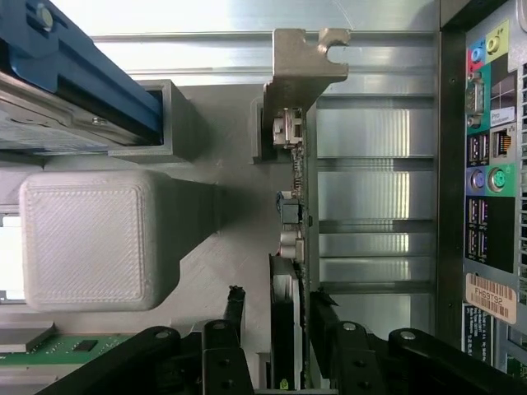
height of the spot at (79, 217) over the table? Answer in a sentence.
It's 14.3 centimetres up.
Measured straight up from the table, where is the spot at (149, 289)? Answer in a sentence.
It's 14.2 centimetres up.
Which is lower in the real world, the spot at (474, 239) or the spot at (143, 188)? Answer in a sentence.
The spot at (474, 239) is lower.
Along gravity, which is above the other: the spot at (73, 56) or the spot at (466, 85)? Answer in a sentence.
It's the spot at (73, 56).
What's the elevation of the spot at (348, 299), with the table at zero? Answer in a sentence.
Its height is 0.0 centimetres.
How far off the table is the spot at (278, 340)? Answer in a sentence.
Its height is 7.9 centimetres.
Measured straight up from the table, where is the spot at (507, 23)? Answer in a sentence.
It's 5.0 centimetres up.
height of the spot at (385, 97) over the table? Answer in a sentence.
Its height is 0.0 centimetres.
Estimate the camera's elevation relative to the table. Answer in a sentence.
The camera is at 20.6 centimetres.
